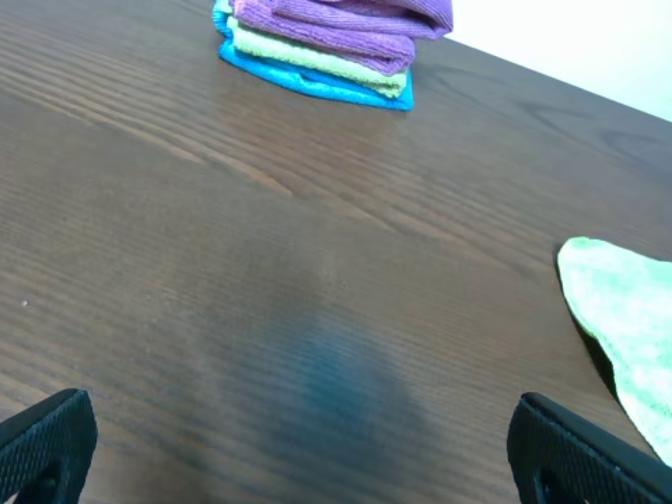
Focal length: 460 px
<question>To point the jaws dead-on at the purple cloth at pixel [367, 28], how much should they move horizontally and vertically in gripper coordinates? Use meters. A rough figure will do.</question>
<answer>The alignment correction needed for the purple cloth at pixel [367, 28] in the gripper's frame is 0.05 m right and 0.07 m up.</answer>
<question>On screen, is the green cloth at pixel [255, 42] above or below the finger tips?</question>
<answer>In the image, the green cloth at pixel [255, 42] is above the finger tips.</answer>
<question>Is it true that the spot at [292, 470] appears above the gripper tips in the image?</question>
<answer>Nope.</answer>
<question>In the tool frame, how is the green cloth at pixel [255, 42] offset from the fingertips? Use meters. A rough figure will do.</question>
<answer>In the end effector's own frame, reaching the green cloth at pixel [255, 42] takes a move of 0.03 m left, 0.06 m up and 0.32 m forward.</answer>
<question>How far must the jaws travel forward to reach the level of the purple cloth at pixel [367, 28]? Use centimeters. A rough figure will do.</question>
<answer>Along the gripper's pointing direction, the purple cloth at pixel [367, 28] lies ahead of the fingertips by 32 cm.</answer>
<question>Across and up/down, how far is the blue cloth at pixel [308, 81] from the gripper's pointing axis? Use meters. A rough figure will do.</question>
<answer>To center the blue cloth at pixel [308, 81] on the tool axis, the gripper moves 0.01 m right and 0.03 m up.</answer>
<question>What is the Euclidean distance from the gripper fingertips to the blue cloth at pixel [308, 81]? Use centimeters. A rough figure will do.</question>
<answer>From the end effector fingertips to the blue cloth at pixel [308, 81] it is 33 cm.</answer>
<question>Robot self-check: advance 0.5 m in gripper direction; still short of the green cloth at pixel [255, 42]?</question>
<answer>nope</answer>
